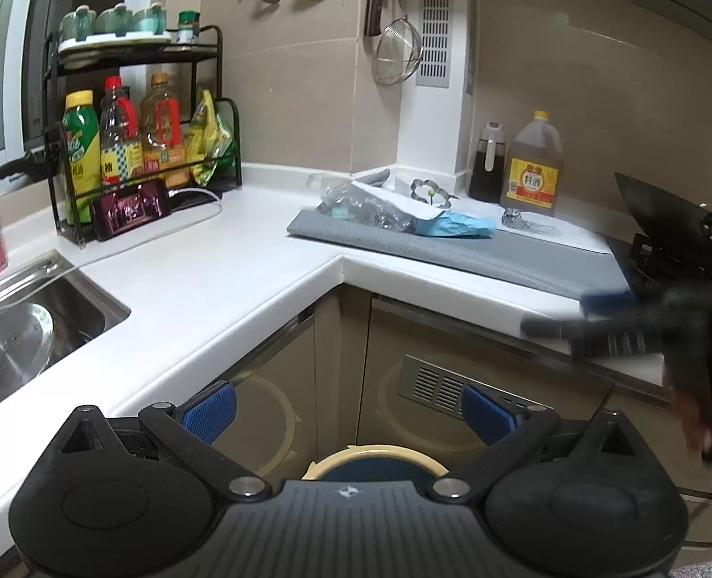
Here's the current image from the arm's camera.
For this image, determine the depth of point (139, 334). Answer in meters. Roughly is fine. ~0.27 m
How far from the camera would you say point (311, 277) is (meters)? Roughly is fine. ~0.39 m
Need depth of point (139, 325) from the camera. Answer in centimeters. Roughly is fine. ~28 cm
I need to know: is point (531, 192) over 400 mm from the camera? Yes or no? yes
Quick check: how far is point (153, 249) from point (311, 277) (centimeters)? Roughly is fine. ~25 cm
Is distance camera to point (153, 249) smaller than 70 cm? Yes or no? yes
